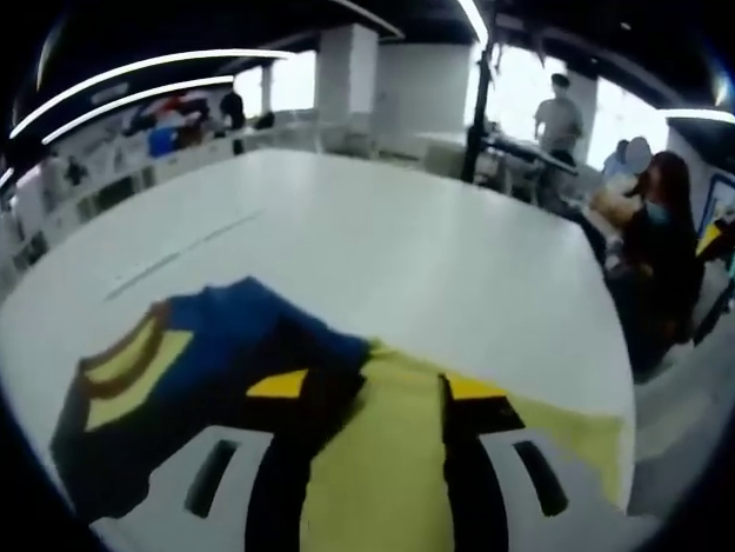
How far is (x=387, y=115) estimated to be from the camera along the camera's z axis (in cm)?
421.5

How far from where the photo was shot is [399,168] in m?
0.650

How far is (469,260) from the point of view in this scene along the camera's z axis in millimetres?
293

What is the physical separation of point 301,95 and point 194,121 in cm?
228.8

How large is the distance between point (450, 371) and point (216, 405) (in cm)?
16.9

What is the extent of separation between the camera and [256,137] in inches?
80.83

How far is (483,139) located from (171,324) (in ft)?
2.750

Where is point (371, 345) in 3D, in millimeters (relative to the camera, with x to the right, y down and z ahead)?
(3, 52, 183)

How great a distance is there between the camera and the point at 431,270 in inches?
10.76

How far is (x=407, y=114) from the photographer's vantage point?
404.2cm

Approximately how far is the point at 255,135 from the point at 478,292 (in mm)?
2524

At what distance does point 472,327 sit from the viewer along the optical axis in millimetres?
207

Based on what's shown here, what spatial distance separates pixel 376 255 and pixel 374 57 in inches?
189.62

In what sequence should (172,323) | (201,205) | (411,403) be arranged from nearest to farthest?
(411,403)
(172,323)
(201,205)

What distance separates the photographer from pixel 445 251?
1.007ft

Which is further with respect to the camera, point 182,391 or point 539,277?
point 539,277

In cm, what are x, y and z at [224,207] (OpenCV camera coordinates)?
(-26.9, -12.6, 40.1)

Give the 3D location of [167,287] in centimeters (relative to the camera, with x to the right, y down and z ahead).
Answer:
(-23.1, 1.5, 22.1)

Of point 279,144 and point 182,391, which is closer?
point 182,391

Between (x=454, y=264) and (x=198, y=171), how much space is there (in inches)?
33.75

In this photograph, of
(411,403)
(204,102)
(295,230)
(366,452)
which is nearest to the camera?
(366,452)

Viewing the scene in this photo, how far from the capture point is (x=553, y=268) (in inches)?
11.43

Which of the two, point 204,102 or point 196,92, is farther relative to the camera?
point 196,92
